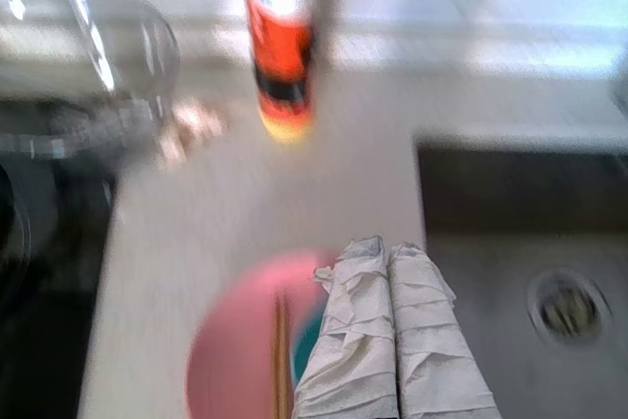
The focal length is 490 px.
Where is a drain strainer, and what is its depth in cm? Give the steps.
Position in the image: (568, 308)
Opposite edges: (528, 306), (605, 306)
Size in the image = 605 − 528 = 77 px
True size ≈ 11.0 cm
Distance from the camera = focal length × true size / size in the image = 490 × 11.0 / 77 = 70.0 cm
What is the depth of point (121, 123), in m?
0.45
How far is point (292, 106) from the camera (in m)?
0.46
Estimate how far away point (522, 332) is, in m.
0.65
